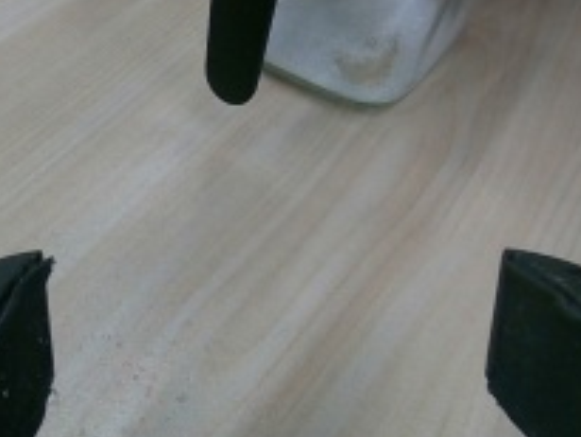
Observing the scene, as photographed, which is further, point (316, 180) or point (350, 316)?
point (316, 180)

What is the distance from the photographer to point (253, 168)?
177 millimetres

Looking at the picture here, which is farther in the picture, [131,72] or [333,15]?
[333,15]

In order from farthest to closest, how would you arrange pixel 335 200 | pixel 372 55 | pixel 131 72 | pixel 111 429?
pixel 372 55 → pixel 131 72 → pixel 335 200 → pixel 111 429

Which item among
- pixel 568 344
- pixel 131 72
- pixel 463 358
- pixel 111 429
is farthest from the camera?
pixel 131 72

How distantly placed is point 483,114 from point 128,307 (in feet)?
0.423

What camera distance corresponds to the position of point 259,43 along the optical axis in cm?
15.3

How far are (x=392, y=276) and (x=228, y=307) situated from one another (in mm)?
43

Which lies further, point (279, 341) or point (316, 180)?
point (316, 180)

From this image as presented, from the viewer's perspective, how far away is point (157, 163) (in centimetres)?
17.4

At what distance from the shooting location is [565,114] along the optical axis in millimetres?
211

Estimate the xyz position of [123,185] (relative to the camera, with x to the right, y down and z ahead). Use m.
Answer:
(-0.046, -0.009, 0.166)

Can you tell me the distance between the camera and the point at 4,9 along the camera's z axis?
0.208 metres

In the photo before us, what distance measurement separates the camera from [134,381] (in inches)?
5.22

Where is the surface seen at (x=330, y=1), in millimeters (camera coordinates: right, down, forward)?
(14, -80, 234)

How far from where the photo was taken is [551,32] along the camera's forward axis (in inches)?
9.45

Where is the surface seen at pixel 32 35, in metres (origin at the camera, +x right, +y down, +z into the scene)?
(-0.087, -0.062, 0.201)

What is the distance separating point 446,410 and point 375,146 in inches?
3.23

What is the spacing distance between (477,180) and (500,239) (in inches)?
0.85

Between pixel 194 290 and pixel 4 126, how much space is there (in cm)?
7.9

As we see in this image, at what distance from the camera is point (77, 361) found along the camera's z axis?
133 mm

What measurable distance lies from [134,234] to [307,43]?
98 mm

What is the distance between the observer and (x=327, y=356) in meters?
0.144
